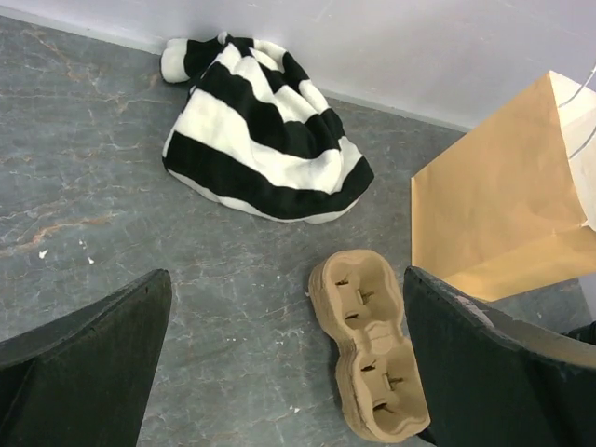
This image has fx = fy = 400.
**How much distance separates the camera from the spot at pixel <25, 145>?**
45.9 cm

**How distant is the spot at pixel <334, 313> from the spot at pixel <106, 63>?**
45.2 cm

**Let me know the depth of the spot at pixel <390, 230>.**
64.3 cm

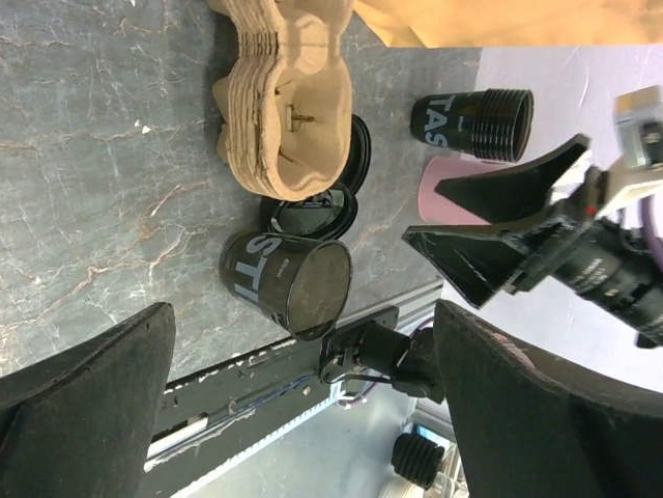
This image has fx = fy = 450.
**How much distance separates the camera from the spot at pixel <194, 250>?**
36.7 cm

**How distant is the spot at pixel <604, 62> from the spot at pixel <249, 84>?**
66.7 cm

**Let me know the depth of the spot at pixel <621, 392>.**
7.6 cm

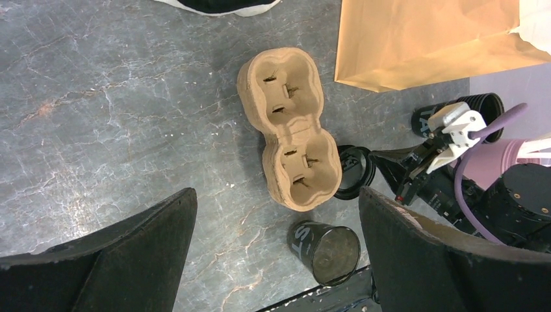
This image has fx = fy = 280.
**How much distance separates the camera from the spot at pixel <481, 223>?**
30.2 cm

**How distant is the spot at pixel <481, 223> from the spot at pixel <367, 170>?**
20.2 cm

**Let me know the depth of the spot at pixel <255, 185>.**
43.3 cm

